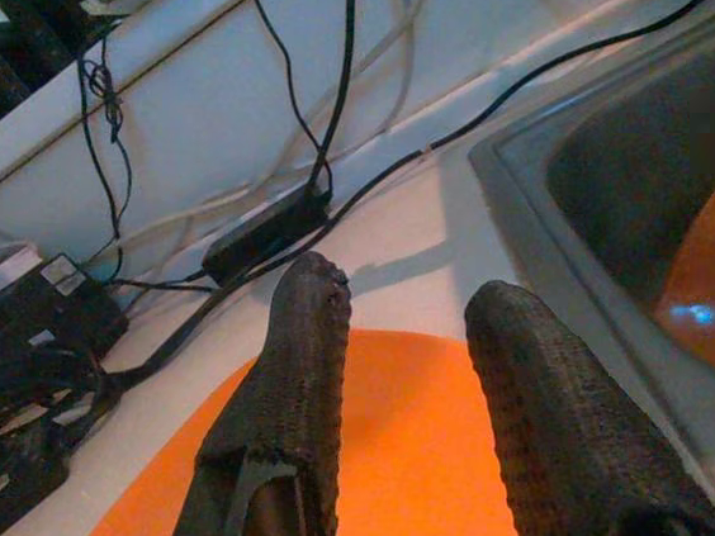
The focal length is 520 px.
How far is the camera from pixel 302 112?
1.554 feet

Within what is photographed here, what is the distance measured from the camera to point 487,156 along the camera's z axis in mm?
388

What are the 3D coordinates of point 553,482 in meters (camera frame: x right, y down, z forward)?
(0.024, 0.026, 0.060)

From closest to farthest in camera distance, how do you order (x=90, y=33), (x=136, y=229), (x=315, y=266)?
1. (x=315, y=266)
2. (x=90, y=33)
3. (x=136, y=229)

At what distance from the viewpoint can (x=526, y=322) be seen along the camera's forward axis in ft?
0.255

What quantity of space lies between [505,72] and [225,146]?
0.890 ft

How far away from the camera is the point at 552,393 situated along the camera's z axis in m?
0.065

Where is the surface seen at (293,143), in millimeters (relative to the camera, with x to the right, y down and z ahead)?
(-61, -119, 488)

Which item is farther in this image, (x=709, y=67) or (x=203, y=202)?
(x=203, y=202)

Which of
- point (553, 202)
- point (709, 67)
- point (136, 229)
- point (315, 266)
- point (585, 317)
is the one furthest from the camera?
point (136, 229)

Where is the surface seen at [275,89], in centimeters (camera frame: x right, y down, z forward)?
(-7.5, -16.3, 46.4)

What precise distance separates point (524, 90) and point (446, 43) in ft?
0.266

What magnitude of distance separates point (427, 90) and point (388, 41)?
56mm

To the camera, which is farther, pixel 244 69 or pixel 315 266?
pixel 244 69

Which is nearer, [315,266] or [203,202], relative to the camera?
[315,266]

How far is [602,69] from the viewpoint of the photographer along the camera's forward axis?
1.345 ft

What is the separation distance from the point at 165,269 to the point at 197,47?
23.2 cm

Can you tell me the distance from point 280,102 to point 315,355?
43.5cm

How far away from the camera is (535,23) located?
0.433 metres

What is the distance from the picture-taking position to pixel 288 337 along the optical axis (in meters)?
0.076

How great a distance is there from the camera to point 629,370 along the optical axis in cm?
16.1

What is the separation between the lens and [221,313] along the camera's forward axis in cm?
43.4

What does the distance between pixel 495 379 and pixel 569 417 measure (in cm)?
2.4
